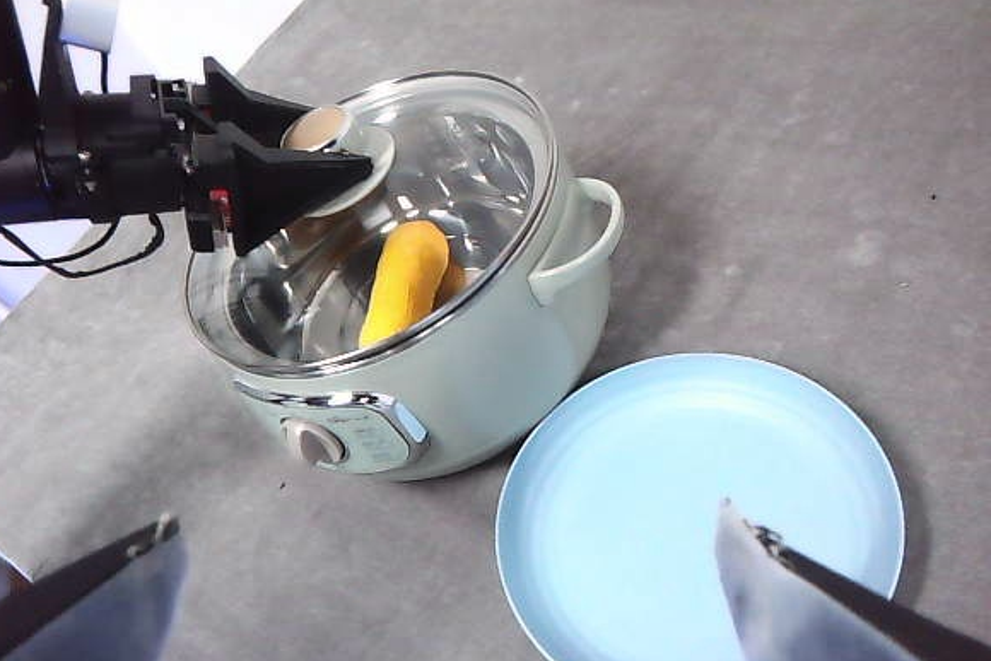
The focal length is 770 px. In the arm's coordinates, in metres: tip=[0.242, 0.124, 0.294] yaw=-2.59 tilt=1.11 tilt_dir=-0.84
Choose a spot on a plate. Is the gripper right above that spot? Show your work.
Plate: pixel (701, 528)
Where the gripper would land: below the picture
Error right in the picture ≈ 0.043 m
Error up in the picture ≈ 0.141 m
Picture right, in the arm's axes = (cos(yaw), sin(yaw)) = (cos(-2.59), sin(-2.59)) = (-0.852, -0.524)
Picture up, in the arm's axes = (-sin(yaw), cos(yaw)) = (0.524, -0.852)
Move = error right × picture right + error up × picture up = 0.043 × (-0.852, -0.524) + 0.141 × (0.524, -0.852) = (0.037, -0.143) m
Goal = tip + move = (0.242, 0.124) + (0.037, -0.143) = (0.279, -0.019) m
Length of the move = √(0.037² + (-0.143)²) = 0.148 m
Lined up (within 0.02 m)? 0.148 ≥ 0.02, so no
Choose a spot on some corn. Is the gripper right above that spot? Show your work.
Corn: pixel (402, 280)
Where the gripper would land: below the picture
Error right in the picture ≈ -0.101 m
Error up in the picture ≈ 0.302 m
Picture right, in the arm's axes = (cos(yaw), sin(yaw)) = (cos(-2.59), sin(-2.59)) = (-0.852, -0.524)
Picture up, in the arm's axes = (-sin(yaw), cos(yaw)) = (0.524, -0.852)
Move = error right × picture right + error up × picture up = -0.101 × (-0.852, -0.524) + 0.302 × (0.524, -0.852) = (0.244, -0.204) m
Goal = tip + move = (0.242, 0.124) + (0.244, -0.204) = (0.486, -0.080) m
Length of the move = √(0.244² + (-0.204)²) = 0.318 m
Lined up (within 0.02 m)? 0.318 ≥ 0.02, so no
